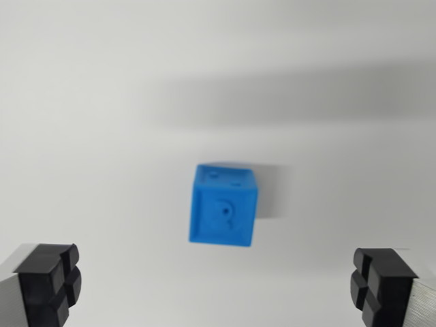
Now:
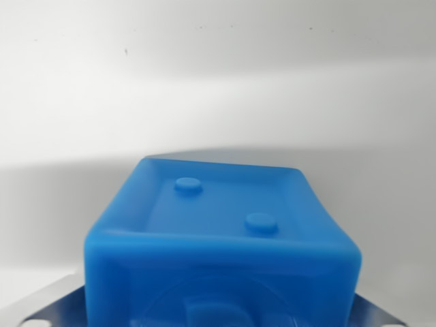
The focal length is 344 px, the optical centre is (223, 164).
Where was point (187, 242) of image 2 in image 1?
[216, 187]
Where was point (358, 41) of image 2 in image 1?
[270, 129]
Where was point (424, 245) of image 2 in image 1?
[297, 199]
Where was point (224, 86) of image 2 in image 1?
[226, 142]
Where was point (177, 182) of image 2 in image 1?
[211, 172]
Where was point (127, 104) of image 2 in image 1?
[194, 146]
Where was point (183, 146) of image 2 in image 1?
[212, 161]
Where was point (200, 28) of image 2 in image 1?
[219, 124]
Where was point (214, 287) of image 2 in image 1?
[223, 199]
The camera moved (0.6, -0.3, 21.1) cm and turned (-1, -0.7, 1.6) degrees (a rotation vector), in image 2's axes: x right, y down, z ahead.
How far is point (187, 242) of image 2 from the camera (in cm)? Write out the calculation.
Match in image 1: (216, 187)
Lens distortion: small
Corrected for the turn = (216, 187) rotated by (1, 0.7, -1.6) degrees = (221, 181)
Parallax in y = 181 - 242 = -61 px
Pixels from centre = 181 - 164 = 17 px
Depth = (focal length × move down - pixels from centre × move ahead) / parallax = (344 × (-0.3) - 17 × 21.1) / (-61) = (-103.2 - 358.7) / (-61) = -461.9 / (-61) = 7.6 cm
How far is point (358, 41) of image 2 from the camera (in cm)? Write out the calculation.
Match in image 1: (270, 129)
Lens distortion: small
Corrected for the turn = (270, 129) rotated by (1, 0.7, -1.6) degrees = (273, 121)
Parallax in x = 273 - 358 = -85 px
Pixels from centre = 273 - 223 = 50 px
Depth = (focal length × move right - pixels from centre × move ahead) / parallax = (344 × 0.6 - 50 × 21.1) / (-85) = (206.4 - 1055) / (-85) = -848.6 / (-85) = 10.0 cm
